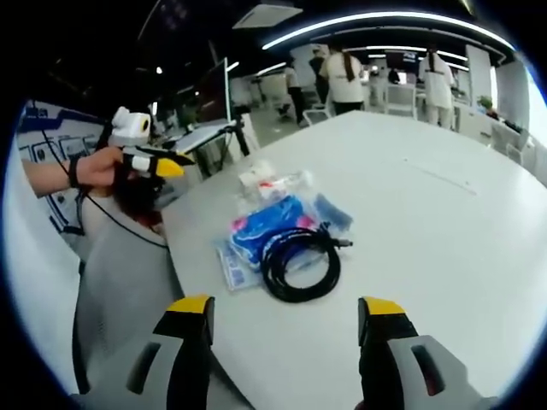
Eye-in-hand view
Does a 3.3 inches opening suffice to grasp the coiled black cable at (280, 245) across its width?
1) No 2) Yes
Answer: 1
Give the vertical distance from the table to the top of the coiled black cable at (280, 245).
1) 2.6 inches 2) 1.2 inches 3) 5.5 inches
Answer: 2
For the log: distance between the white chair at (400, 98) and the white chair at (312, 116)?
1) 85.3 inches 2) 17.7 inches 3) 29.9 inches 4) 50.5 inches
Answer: 4
